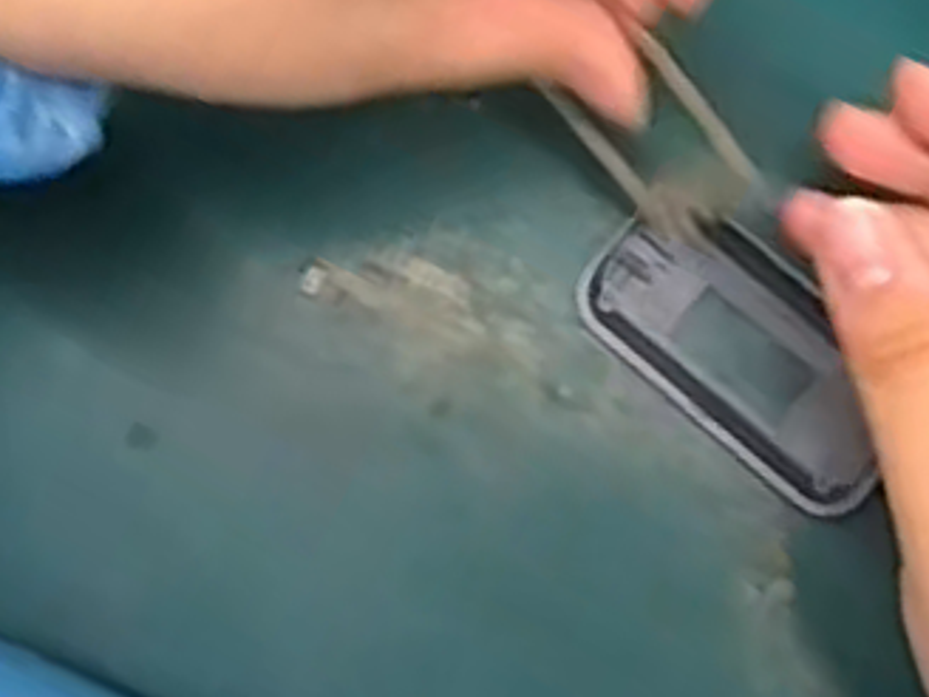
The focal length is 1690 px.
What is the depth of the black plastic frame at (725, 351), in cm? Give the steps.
Edges: (606, 245), (878, 478)
Actual size ≈ 7.9 cm
Apparent size = sqrt((878 - 606)^2 + (478 - 245)^2) = 358 px
Distance = focal length * actual size / apparent size = 1690 * 7.9 / 358 = 37.3 cm
